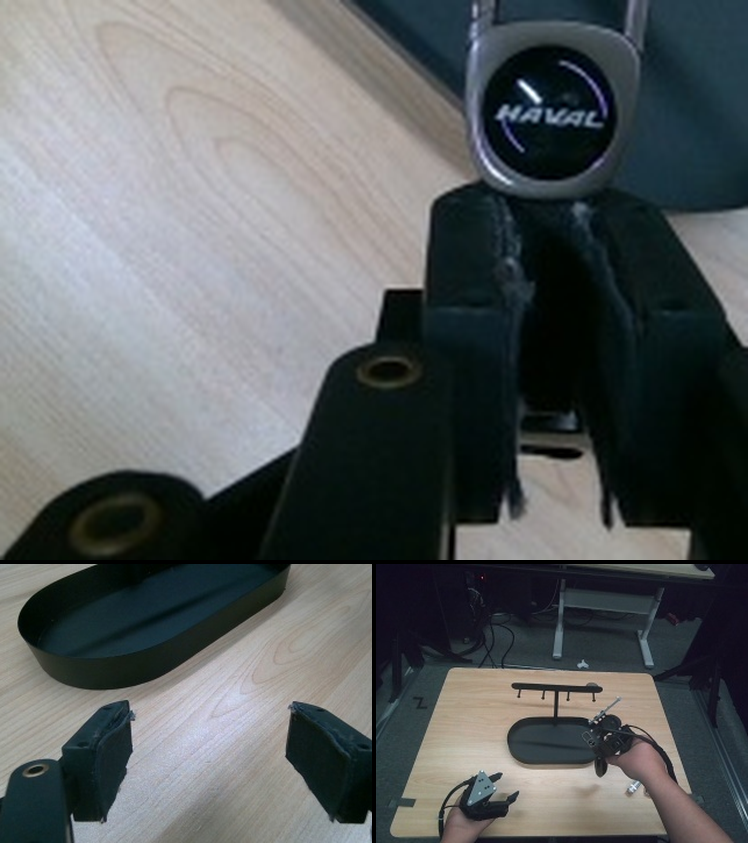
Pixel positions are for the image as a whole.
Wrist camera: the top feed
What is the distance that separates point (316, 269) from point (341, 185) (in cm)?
2.6

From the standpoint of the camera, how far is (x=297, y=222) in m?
0.242

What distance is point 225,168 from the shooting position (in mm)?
244

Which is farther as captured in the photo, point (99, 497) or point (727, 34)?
point (727, 34)

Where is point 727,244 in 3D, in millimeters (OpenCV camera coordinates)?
(107, -11, 226)

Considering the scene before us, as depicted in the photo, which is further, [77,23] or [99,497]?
[77,23]

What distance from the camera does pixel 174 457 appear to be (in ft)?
0.816

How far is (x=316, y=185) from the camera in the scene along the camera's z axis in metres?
0.241

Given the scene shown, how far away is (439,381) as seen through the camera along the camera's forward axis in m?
0.074

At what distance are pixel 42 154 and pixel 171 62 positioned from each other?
48 millimetres

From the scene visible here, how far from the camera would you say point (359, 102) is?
9.38 inches

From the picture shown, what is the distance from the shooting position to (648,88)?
0.740 feet

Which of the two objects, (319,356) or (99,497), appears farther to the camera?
(319,356)

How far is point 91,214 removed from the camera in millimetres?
249

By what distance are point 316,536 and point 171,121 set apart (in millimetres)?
207

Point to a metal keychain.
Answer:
(554, 77)

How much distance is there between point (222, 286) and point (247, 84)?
0.203ft

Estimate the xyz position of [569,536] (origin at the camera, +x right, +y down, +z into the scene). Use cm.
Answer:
(5.9, 7.7, 23.5)
